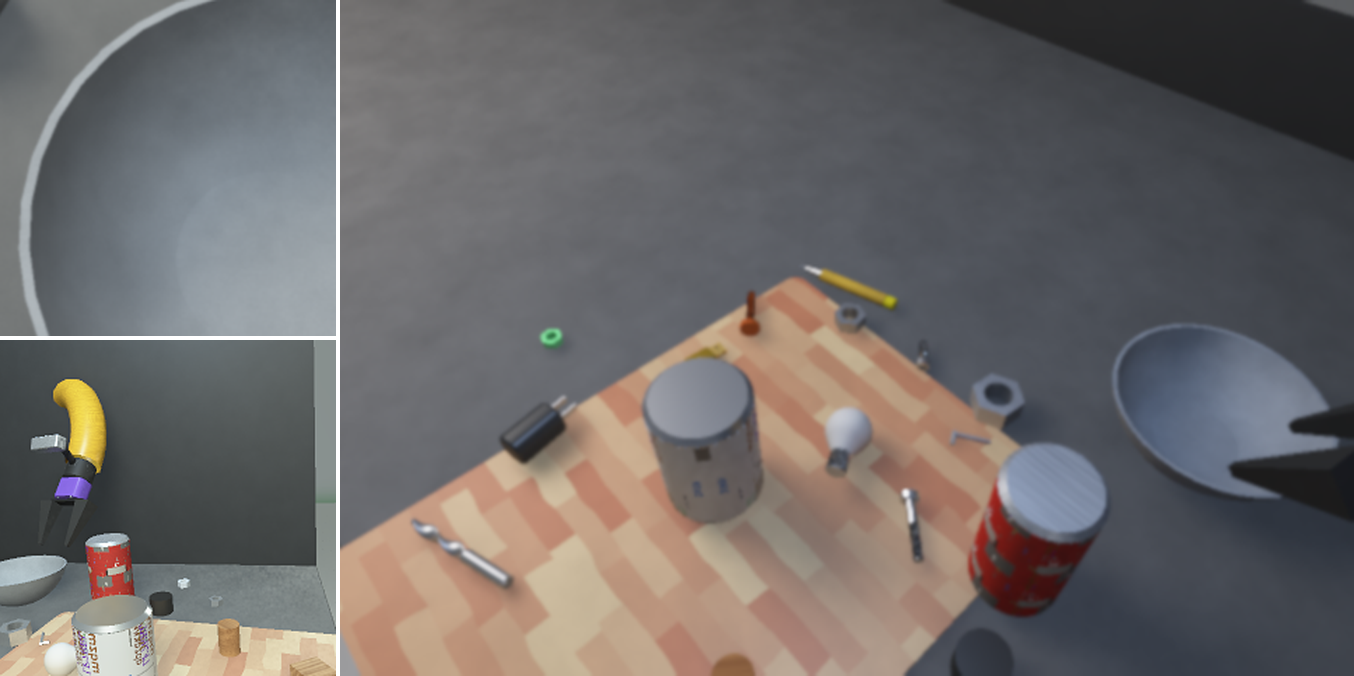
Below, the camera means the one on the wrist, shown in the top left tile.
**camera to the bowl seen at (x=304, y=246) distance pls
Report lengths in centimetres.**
26.3 cm

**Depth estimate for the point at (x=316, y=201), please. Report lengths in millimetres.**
269 mm

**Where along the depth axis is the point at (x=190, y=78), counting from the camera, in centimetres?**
25.7 cm

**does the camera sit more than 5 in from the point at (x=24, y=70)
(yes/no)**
yes

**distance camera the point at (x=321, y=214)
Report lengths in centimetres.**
26.8 cm

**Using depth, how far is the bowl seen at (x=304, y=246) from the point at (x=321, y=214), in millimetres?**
14 mm

